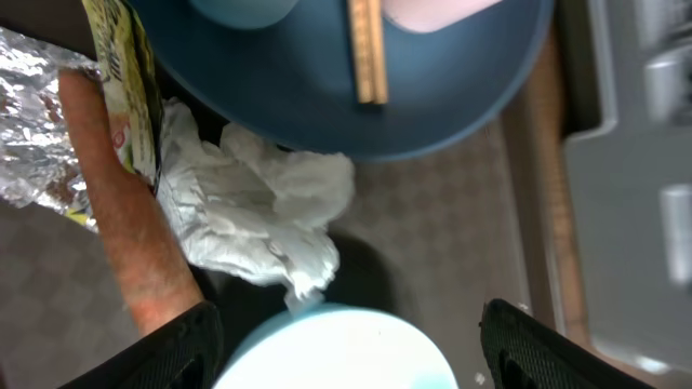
### At what distance from the camera does the foil wrapper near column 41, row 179 appear in cm? Answer in JSON.
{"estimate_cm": 14.0}

### Is the closest approach of the TCP's axis to the foil wrapper within 5 cm? Answer in JSON.
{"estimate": false}

